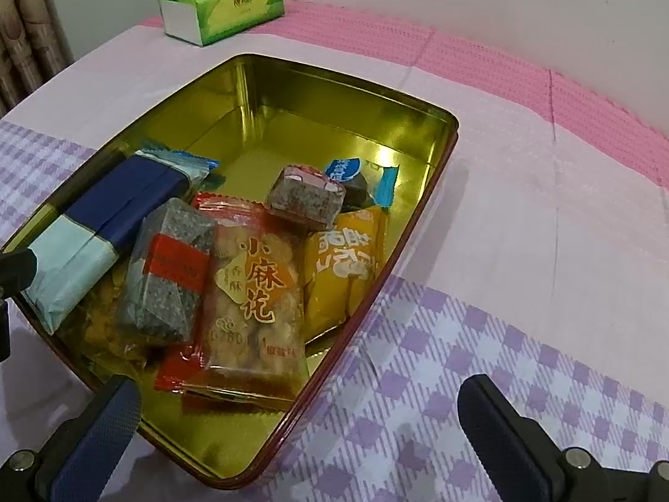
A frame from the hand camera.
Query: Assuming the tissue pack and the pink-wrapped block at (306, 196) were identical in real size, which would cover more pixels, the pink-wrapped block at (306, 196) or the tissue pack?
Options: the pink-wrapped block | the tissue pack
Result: the pink-wrapped block
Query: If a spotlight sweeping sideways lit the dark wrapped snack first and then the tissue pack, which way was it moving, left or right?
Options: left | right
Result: left
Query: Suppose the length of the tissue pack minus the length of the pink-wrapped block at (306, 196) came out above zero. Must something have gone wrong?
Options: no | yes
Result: no
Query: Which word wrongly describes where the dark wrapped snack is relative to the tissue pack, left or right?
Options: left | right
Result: left
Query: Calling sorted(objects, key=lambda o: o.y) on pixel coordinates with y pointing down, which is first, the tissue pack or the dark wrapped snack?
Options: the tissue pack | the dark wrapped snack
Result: the tissue pack
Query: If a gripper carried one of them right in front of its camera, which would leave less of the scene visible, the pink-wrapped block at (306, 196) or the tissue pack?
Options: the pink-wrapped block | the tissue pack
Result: the tissue pack
